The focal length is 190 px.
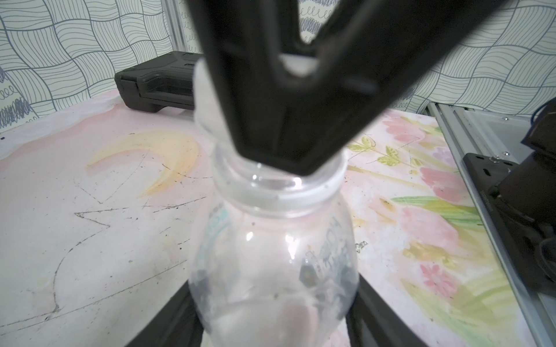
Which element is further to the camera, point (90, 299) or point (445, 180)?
point (445, 180)

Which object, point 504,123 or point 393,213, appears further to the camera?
point 504,123

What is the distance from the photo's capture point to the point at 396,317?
64mm

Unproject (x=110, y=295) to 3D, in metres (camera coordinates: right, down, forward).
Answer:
(-0.140, 0.101, 0.165)

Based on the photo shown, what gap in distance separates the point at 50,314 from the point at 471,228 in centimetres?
41.6

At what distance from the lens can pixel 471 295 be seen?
176 millimetres

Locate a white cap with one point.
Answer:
[208,99]

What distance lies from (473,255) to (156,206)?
351mm

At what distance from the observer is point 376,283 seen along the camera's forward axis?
0.180m

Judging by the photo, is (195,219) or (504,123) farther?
(504,123)

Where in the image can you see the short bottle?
(273, 254)

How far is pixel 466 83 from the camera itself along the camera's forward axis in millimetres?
431

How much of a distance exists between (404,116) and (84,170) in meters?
0.573

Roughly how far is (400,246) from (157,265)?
24.6 centimetres

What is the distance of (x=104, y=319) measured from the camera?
6.04 inches

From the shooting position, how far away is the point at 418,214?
0.237 meters

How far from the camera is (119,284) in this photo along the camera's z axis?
17.1cm

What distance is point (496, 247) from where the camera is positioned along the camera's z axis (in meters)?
0.209

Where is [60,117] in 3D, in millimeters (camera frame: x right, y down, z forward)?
(-401, -89, 363)
